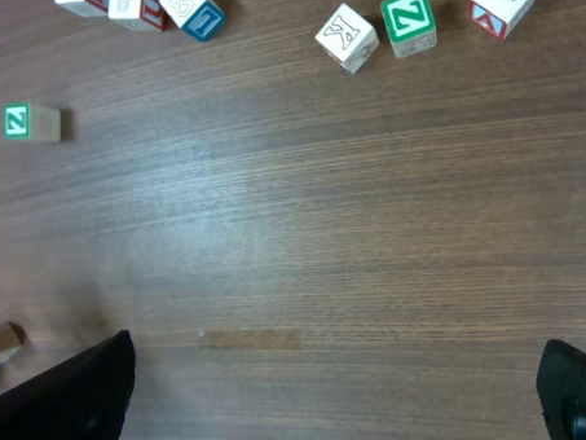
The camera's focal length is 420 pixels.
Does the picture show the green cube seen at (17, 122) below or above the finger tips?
above

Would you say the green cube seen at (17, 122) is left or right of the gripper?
left

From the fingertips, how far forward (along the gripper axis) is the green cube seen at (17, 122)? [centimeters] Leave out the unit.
27.7

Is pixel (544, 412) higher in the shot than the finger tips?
no

